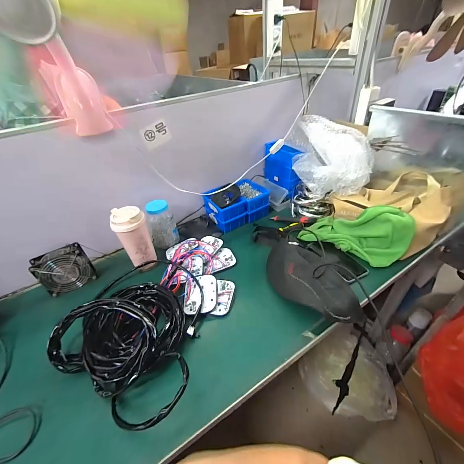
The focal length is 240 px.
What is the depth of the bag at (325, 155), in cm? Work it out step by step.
Edges: (293, 159), (374, 159)
True span ≈ 25.3 cm
Apparent span = 374 − 293 = 81 px
Distance = focal length × true span ÷ apparent span = 240 × 25.3 ÷ 81 = 75.0 cm
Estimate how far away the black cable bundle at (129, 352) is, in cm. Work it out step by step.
Edges: (196, 278), (94, 389)
True span ≈ 32.0 cm
Apparent span = √((196 − 94)² + (389 − 278)²) = 151 px
Distance = focal length × true span ÷ apparent span = 240 × 32.0 ÷ 151 = 50.9 cm
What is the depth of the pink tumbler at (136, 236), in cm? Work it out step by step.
Edges: (124, 206), (140, 265)
True span ≈ 17.5 cm
Apparent span = √((140 − 124)² + (265 − 206)²) = 61 px
Distance = focal length × true span ÷ apparent span = 240 × 17.5 ÷ 61 = 68.9 cm
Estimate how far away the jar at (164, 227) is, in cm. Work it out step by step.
Edges: (153, 200), (168, 248)
True span ≈ 16.3 cm
Apparent span = √((168 − 153)² + (248 − 200)²) = 50 px
Distance = focal length × true span ÷ apparent span = 240 × 16.3 ÷ 50 = 78.2 cm
